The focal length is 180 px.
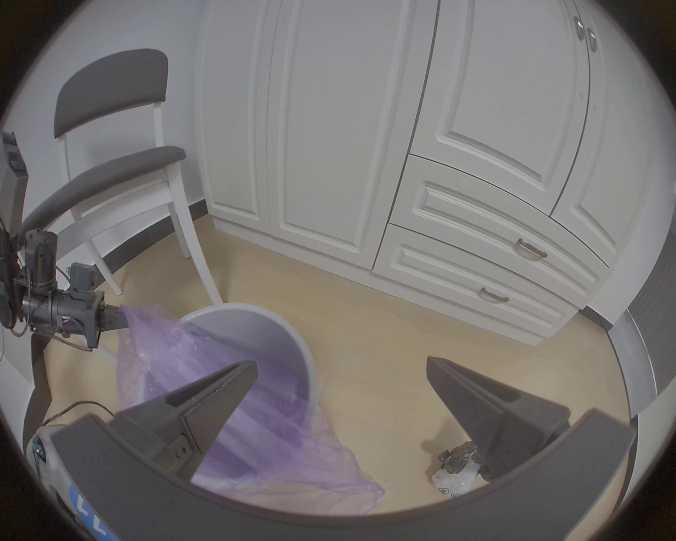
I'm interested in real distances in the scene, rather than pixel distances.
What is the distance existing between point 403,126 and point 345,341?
21.68 inches

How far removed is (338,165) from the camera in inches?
17.13

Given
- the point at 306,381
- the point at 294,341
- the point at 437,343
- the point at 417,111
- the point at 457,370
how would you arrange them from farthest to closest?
the point at 437,343
the point at 417,111
the point at 294,341
the point at 306,381
the point at 457,370

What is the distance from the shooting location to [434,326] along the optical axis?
55.6cm

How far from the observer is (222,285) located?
566 mm

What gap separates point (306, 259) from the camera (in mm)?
695

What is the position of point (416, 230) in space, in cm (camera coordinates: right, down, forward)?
(20.9, -10.7, 45.6)

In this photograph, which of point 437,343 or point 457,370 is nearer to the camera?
point 457,370

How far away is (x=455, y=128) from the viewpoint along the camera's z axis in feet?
0.932

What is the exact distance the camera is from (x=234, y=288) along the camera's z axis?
22.18 inches

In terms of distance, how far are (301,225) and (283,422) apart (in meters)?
0.549

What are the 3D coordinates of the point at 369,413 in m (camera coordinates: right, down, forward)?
(0.073, 0.324, 0.348)

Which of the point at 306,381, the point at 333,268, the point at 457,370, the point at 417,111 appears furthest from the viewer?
the point at 333,268

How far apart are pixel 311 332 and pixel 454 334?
18.55 inches

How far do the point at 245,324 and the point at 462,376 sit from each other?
272mm

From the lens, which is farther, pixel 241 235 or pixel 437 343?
pixel 241 235

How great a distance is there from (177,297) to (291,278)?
1.347ft

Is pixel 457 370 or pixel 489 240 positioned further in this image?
pixel 489 240

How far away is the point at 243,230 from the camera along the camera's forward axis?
2.427ft

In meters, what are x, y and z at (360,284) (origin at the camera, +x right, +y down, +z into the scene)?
(0.084, 0.048, 0.664)

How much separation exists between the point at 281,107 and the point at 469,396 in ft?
2.048

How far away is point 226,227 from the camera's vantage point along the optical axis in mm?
774

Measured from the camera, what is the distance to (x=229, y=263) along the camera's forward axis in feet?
2.134
